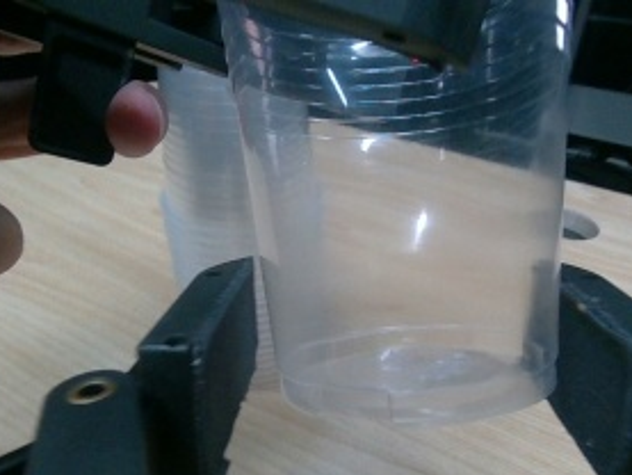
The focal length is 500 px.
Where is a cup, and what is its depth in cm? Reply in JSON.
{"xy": [402, 154], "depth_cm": 7.6}
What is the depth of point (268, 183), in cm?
8.2
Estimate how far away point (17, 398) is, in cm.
23.6
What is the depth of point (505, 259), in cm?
7.9
